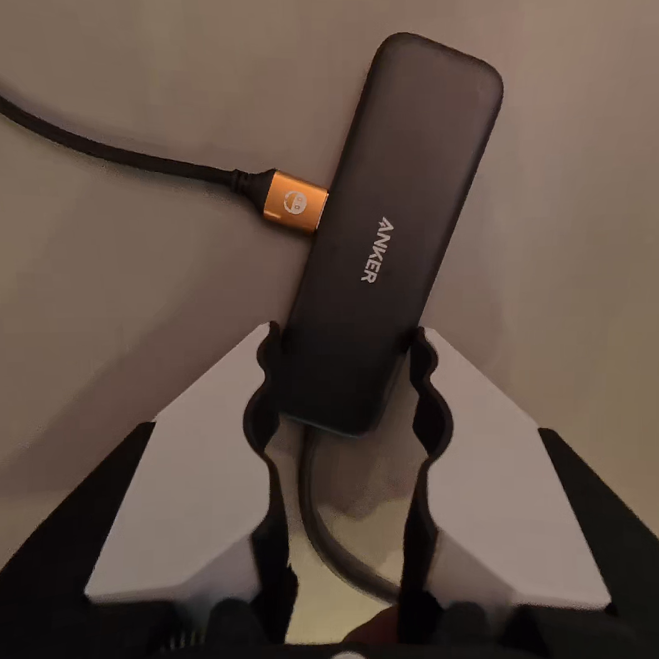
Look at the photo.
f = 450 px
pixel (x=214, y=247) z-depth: 16 cm.
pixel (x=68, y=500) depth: 7 cm.
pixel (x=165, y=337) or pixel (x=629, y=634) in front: Pixel (x=629, y=634).
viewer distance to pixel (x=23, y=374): 16 cm.
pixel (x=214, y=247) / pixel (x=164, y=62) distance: 6 cm.
